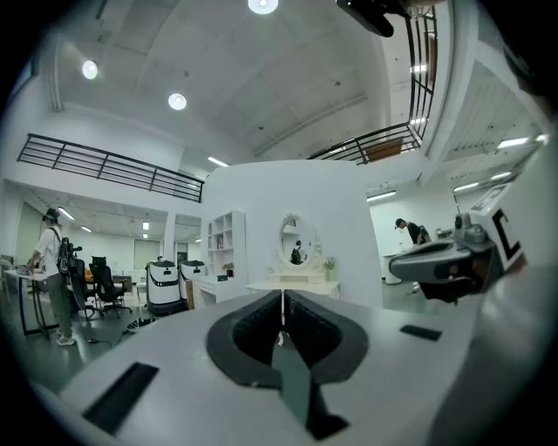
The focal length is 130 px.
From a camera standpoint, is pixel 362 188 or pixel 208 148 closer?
pixel 362 188

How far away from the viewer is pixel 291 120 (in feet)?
15.34

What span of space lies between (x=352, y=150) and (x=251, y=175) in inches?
117.96

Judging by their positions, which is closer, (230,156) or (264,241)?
(264,241)

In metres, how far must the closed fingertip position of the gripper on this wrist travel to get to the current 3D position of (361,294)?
1.42

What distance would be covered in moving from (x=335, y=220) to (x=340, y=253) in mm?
354

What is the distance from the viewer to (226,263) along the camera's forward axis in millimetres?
2377

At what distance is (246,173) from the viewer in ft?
8.55

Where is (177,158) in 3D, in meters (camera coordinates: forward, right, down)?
(3.602, -3.531, -2.247)

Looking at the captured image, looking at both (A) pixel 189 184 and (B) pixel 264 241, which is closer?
(B) pixel 264 241

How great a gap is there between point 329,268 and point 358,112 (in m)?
6.46

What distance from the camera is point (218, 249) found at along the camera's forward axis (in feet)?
7.75

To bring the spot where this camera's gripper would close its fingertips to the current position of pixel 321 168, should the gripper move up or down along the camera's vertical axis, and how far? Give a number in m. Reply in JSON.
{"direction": "up", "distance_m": 0.770}

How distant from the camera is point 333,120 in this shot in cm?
454.4

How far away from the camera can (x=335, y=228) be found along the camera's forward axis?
1.36 m

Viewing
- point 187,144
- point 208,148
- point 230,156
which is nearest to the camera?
point 187,144

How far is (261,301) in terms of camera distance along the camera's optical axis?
8.2 centimetres

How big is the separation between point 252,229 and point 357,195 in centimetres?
163.5

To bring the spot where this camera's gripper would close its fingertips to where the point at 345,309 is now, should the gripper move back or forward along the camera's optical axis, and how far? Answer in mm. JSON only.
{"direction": "back", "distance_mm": 44}

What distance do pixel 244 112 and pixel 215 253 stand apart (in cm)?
511.2

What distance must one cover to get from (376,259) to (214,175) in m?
4.43

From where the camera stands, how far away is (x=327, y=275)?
125.0 centimetres

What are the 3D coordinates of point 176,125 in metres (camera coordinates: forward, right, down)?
(3.179, -3.531, -3.371)

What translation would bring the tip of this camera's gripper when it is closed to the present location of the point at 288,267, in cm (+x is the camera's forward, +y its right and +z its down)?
(149.0, 10.5, 50.9)

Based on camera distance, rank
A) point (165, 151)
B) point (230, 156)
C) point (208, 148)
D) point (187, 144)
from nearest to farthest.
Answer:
point (165, 151) → point (187, 144) → point (208, 148) → point (230, 156)

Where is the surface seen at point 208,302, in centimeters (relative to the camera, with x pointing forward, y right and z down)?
(183.8, -117.5, 132.7)

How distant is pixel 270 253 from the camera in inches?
73.75
